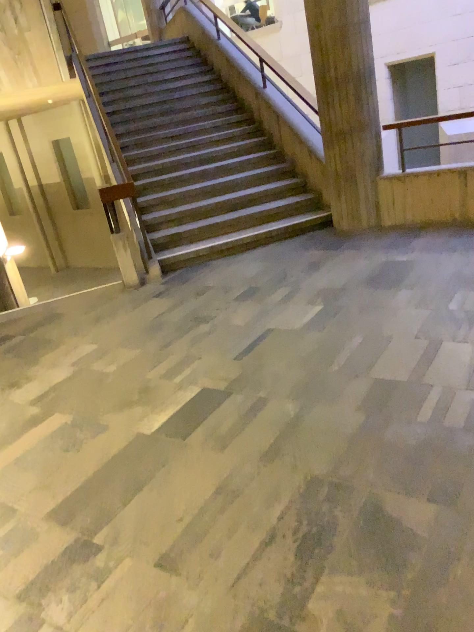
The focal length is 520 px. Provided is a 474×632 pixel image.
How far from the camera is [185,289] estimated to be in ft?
14.8

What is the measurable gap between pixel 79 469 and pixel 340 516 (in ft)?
3.98

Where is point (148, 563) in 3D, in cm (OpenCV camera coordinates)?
(-30, 87, 179)

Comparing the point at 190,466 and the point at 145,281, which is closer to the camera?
the point at 190,466

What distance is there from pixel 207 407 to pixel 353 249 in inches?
99.3

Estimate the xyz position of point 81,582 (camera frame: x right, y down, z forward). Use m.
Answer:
(-0.52, 0.93, 1.77)

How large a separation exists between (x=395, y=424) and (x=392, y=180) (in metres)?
3.31

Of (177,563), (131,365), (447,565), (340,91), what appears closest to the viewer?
(447,565)

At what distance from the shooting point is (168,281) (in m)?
4.79

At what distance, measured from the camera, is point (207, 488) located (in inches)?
82.2

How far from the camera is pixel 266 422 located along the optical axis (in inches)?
96.1

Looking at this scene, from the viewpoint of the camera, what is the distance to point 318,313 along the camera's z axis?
349 cm

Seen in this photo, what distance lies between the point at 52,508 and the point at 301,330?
1765 mm

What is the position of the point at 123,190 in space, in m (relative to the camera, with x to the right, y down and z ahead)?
(-1.05, -1.12, 4.91)

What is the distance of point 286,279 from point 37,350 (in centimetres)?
200

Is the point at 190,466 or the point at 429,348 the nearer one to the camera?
the point at 190,466

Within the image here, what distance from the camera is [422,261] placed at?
4016mm

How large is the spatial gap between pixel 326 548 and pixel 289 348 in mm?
1502

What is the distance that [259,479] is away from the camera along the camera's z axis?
2.08m

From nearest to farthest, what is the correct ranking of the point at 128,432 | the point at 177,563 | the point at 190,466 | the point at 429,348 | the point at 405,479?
the point at 177,563 → the point at 405,479 → the point at 190,466 → the point at 128,432 → the point at 429,348

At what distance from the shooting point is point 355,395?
2.51 meters

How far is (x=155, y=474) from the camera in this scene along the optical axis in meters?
2.24

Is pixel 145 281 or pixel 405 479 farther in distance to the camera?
pixel 145 281
